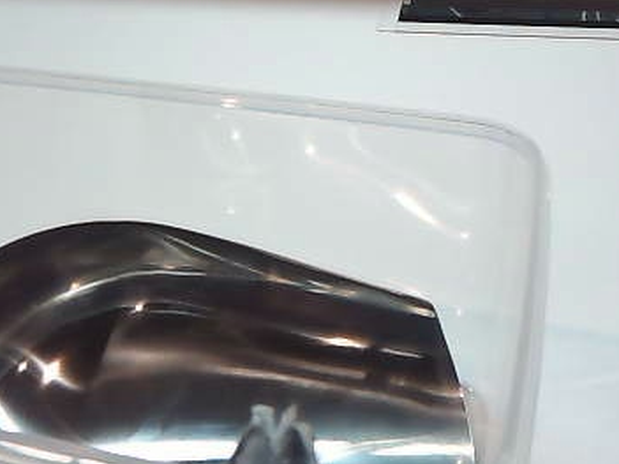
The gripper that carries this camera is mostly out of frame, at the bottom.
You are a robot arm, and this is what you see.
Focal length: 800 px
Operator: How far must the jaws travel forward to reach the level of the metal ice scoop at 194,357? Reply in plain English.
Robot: Along the gripper's pointing direction, the metal ice scoop at 194,357 lies ahead of the fingertips by 117 millimeters.
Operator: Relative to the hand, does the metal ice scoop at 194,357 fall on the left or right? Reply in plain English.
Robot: Measured against the claw, the metal ice scoop at 194,357 lies left.
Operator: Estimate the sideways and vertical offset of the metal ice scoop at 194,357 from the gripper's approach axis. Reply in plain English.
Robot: In gripper coordinates, pointing the fingers straight at the metal ice scoop at 194,357 calls for a shift of 41 millimeters to the left and 112 millimeters down.
